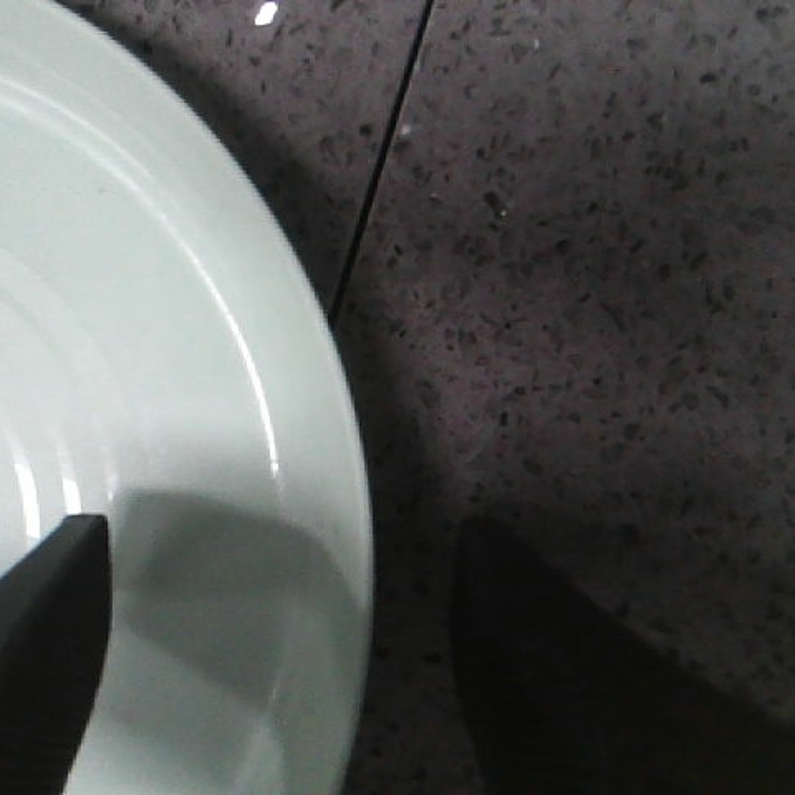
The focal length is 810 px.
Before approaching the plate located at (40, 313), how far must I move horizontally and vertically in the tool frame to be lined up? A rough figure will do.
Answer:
4 centimeters to the left, 3 centimeters up
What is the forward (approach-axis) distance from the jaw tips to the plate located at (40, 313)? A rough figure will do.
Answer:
~3 centimeters
